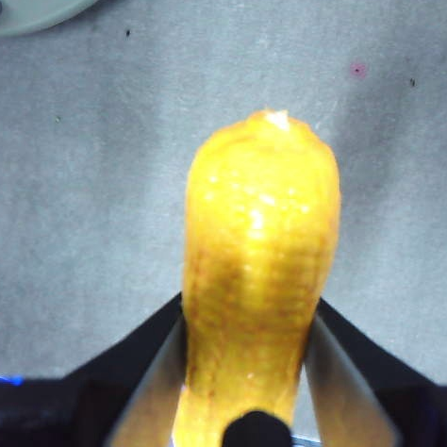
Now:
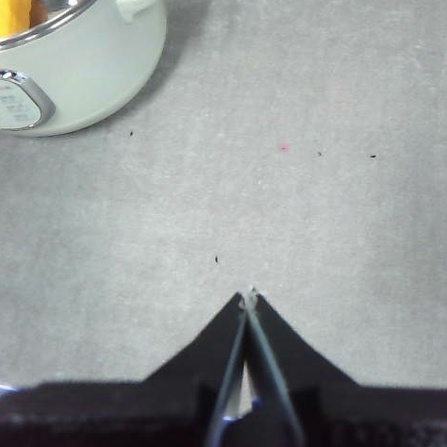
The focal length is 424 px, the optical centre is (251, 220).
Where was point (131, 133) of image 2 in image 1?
[127, 32]
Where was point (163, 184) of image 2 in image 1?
[177, 121]
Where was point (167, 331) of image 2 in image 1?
hidden
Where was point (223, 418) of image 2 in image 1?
on the gripper
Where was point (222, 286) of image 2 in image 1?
hidden
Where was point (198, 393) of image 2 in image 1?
on the gripper
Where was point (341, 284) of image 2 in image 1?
[420, 283]
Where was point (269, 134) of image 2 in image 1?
[337, 44]
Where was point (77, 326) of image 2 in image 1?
[75, 313]
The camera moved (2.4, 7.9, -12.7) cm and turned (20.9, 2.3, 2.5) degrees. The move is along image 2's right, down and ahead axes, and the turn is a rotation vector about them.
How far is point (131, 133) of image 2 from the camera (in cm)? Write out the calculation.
In image 1: (127, 32)
Lens distortion: small
Corrected for the turn = (127, 32) rotated by (-20.9, -2.3, -2.5) degrees = (115, 202)
Shift in y = 202 - 133 = 69 px
Pixels from centre = 202 - 220 = -18 px
Depth = (focal length × move down - pixels from centre × move ahead) / shift = (424 × 7.9 - (-18) × (-12.7)) / 69 = (3349.6 - 228.6) / 69 = 3121 / 69 = 45.2 cm
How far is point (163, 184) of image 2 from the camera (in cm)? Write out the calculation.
In image 1: (177, 121)
Lens distortion: small
Corrected for the turn = (177, 121) rotated by (-20.9, -2.3, -2.5) degrees = (160, 281)
Shift in y = 281 - 184 = 97 px
Pixels from centre = 281 - 220 = 61 px
Depth = (focal length × move down - pixels from centre × move ahead) / shift = (424 × 7.9 - 61 × (-12.7)) / 97 = (3349.6 - (-774.7)) / 97 = 4124.3 / 97 = 42.5 cm
